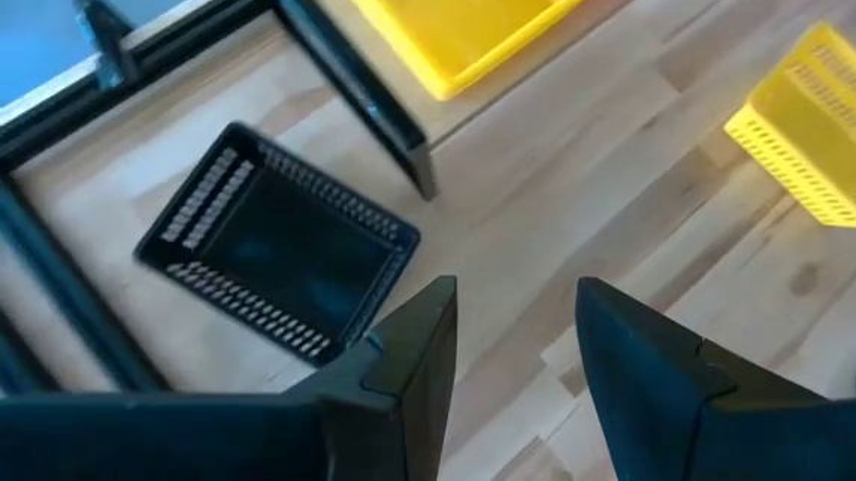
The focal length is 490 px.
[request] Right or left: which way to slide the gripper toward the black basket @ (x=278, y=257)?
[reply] Left
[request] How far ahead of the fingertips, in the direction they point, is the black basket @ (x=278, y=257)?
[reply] 9.5 inches
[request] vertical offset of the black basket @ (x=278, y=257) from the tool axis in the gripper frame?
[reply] Down 4.0 inches
